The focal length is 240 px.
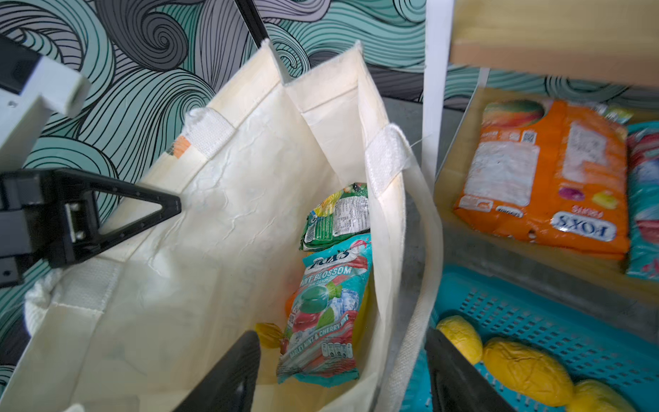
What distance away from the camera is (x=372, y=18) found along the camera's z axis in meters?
0.49

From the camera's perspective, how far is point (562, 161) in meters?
0.21

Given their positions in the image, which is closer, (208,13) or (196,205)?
(196,205)

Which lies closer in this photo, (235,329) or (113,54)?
(235,329)

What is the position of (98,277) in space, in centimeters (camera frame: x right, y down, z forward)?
(-18.9, 5.5, 20.8)

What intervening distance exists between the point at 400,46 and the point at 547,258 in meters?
0.47

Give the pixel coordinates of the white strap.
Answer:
[426, 290]

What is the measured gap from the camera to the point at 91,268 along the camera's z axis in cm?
20.5

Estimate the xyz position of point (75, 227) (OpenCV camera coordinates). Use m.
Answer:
(-0.192, 0.015, 0.192)

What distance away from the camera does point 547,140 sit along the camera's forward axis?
0.735 feet

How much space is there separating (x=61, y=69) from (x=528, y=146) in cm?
38.7

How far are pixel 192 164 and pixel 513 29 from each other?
25.6 centimetres

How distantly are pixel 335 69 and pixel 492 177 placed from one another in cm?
17.8

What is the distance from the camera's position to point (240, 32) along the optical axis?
0.65 metres

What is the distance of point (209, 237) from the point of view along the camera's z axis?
10.74 inches

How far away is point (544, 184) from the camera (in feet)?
0.71

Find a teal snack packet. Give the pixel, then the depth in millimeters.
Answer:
[328, 306], 269 millimeters

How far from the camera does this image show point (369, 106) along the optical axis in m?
0.18

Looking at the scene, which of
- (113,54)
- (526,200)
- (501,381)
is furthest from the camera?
(113,54)
